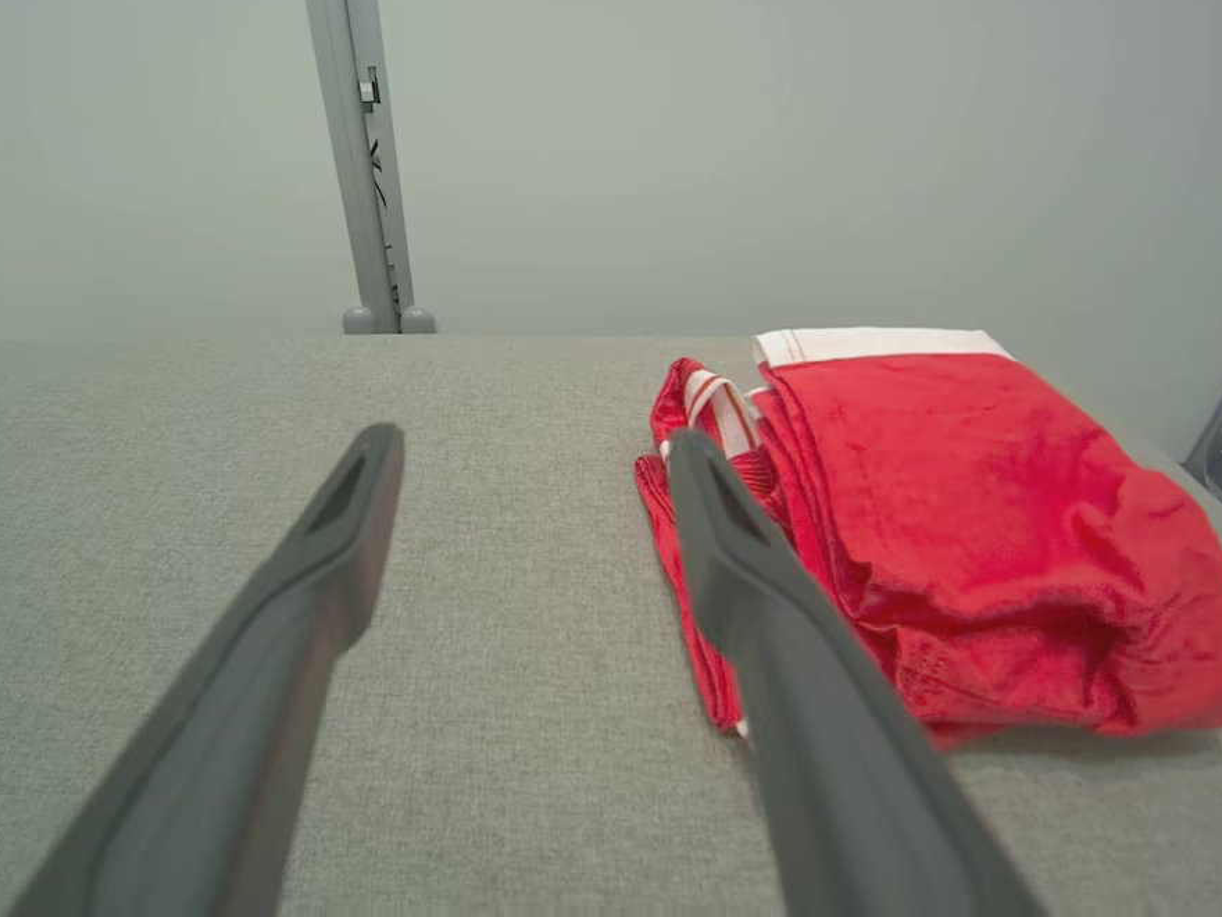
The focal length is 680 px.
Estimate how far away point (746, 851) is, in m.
0.20
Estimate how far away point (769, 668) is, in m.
0.07
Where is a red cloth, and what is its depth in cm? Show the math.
Position in the image: (1014, 557)
Edges: (852, 330), (1145, 732)
Size in the image = √((1145 - 852)² + (732 - 330)²) = 497 px
Physical size ≈ 17.7 cm
Distance from the camera = focal length × physical size / size in the image = 680 × 17.7 / 497 = 24.2 cm
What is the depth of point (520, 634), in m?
0.26
